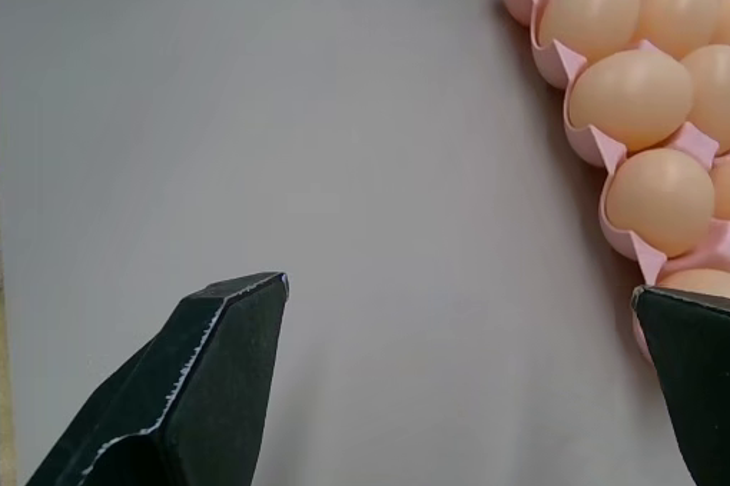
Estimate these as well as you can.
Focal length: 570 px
* **sensor-to-egg near (x=662, y=190) distance:** 203 mm.
* **the egg near (x=662, y=190) real width:** 38 mm.
